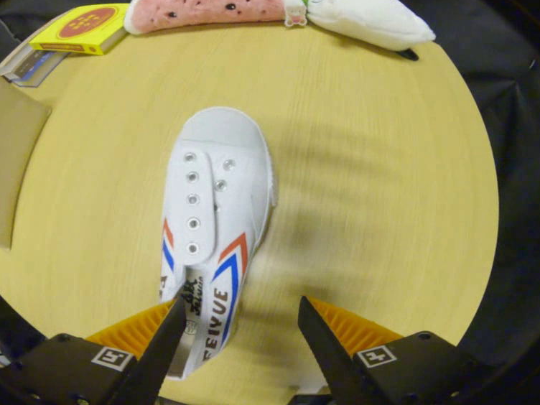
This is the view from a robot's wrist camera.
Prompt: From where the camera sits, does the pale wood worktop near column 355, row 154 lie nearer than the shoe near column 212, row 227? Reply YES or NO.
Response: NO

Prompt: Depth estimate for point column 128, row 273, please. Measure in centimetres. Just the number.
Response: 17.4

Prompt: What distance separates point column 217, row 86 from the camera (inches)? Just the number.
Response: 9.1

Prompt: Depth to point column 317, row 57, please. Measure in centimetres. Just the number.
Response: 24.9

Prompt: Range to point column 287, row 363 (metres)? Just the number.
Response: 0.158

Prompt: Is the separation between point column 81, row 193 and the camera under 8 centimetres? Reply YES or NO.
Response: NO

